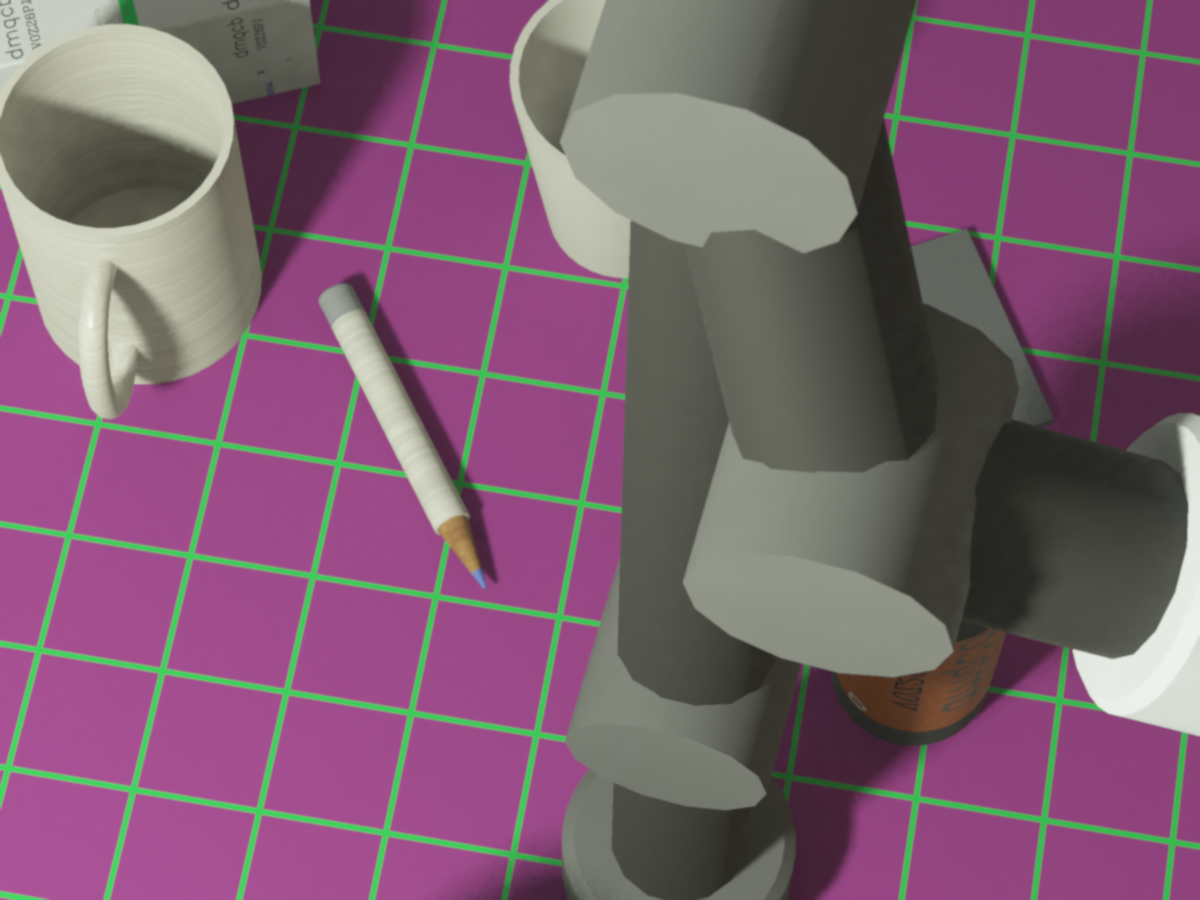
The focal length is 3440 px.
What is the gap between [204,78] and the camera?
3.860ft

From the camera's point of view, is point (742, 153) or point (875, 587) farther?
point (875, 587)

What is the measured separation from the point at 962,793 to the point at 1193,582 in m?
0.453

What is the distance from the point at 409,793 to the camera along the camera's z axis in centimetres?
118.3

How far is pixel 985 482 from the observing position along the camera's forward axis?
2.409 ft

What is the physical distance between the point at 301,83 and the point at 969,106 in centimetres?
25.1

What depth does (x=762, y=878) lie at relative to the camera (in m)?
1.135

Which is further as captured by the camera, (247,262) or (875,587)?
(247,262)

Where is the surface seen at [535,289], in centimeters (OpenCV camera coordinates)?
(-2.4, -5.9, 126.4)

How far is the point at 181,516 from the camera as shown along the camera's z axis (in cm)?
122.5

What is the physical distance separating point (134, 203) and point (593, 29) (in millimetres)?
186

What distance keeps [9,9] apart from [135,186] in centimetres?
8.1

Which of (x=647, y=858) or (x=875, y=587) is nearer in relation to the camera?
(x=875, y=587)

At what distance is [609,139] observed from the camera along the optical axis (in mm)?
664

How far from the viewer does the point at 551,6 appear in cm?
120.2

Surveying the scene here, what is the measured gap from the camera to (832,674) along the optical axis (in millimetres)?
1199

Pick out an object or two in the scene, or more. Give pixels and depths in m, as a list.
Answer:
- mug (124, 165): 1.259 m

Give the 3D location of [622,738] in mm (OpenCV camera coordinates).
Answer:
(6, 81, 971)
